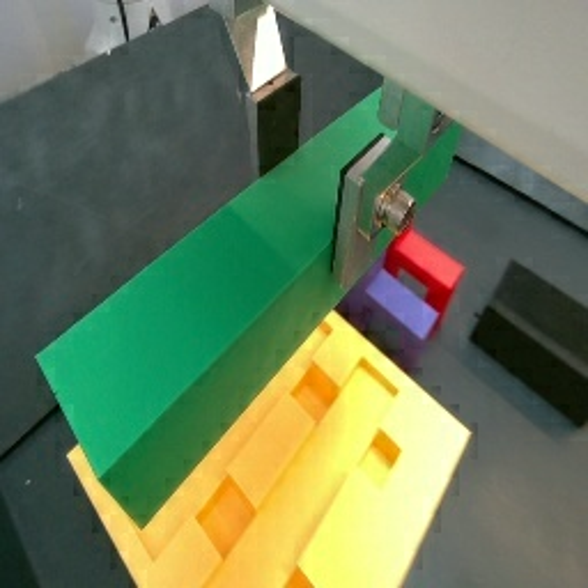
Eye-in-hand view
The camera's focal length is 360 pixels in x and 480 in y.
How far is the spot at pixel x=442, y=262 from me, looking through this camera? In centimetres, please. 36.6
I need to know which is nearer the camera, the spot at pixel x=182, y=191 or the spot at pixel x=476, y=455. spot at pixel x=476, y=455
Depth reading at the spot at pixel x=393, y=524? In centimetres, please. 25.8
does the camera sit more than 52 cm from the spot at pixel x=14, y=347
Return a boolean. false
